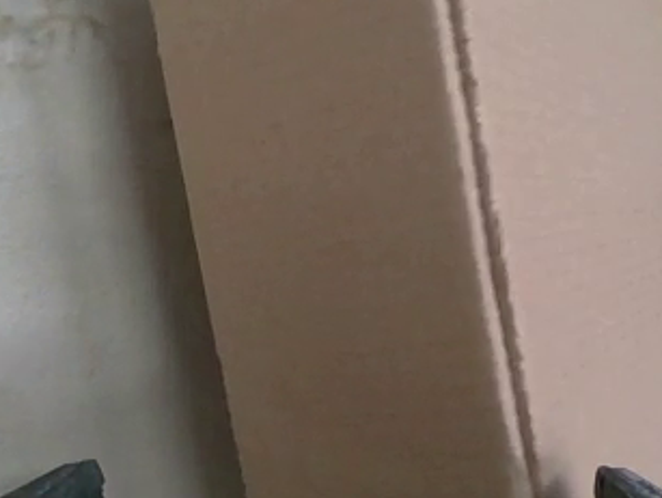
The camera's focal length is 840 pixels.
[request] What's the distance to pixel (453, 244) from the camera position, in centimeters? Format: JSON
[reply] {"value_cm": 14.0}
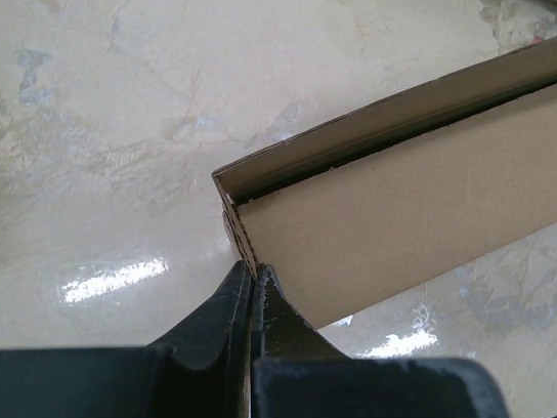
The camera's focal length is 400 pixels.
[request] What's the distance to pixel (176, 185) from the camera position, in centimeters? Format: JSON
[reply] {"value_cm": 35.4}
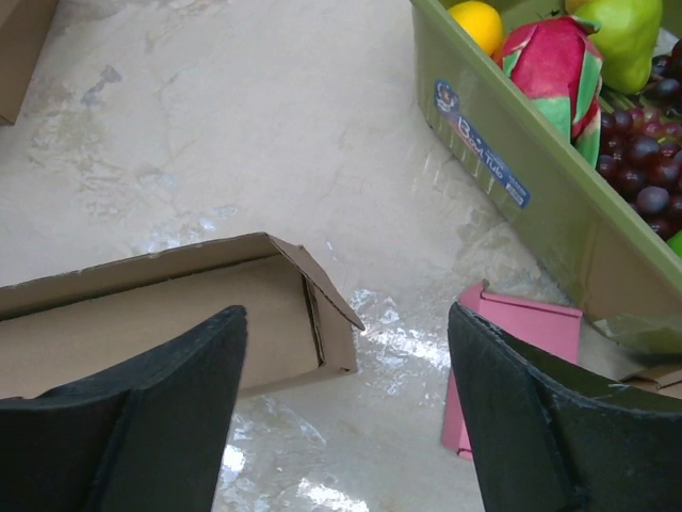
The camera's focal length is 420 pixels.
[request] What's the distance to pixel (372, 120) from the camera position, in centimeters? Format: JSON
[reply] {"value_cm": 43.7}
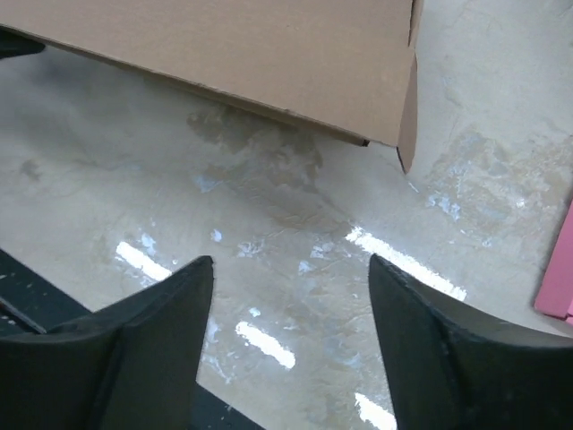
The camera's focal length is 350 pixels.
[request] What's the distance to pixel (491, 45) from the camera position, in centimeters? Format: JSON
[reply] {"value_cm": 30.7}
